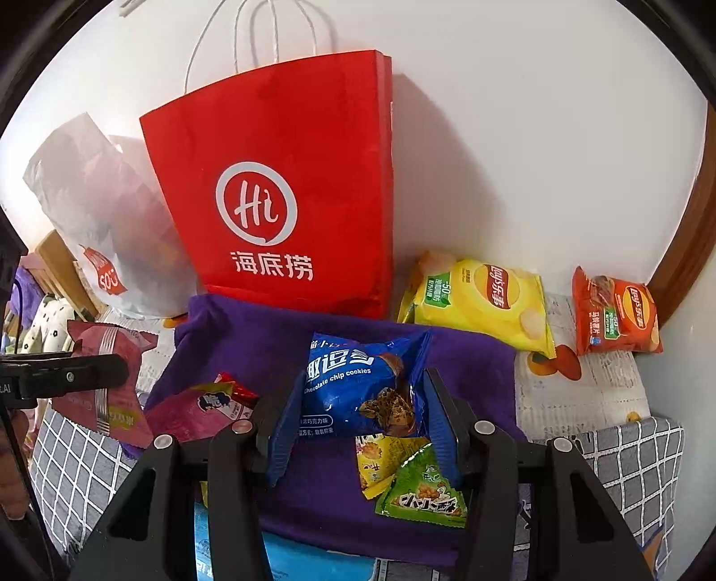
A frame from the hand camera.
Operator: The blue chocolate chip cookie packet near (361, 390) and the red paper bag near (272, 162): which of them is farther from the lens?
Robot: the red paper bag
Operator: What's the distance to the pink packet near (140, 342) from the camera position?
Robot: 14.5cm
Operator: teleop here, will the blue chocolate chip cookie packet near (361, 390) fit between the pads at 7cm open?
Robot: yes
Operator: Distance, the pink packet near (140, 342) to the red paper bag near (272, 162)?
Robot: 16.5cm
